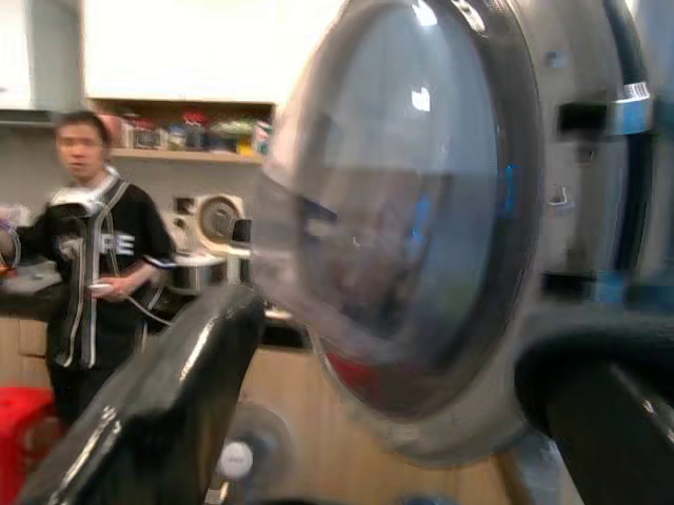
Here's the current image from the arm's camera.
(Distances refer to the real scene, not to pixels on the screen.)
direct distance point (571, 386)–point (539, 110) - 18.2 cm.
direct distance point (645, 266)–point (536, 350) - 15.3 cm.
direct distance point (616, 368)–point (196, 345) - 6.9 cm.
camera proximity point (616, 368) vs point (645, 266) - Point (616, 368).
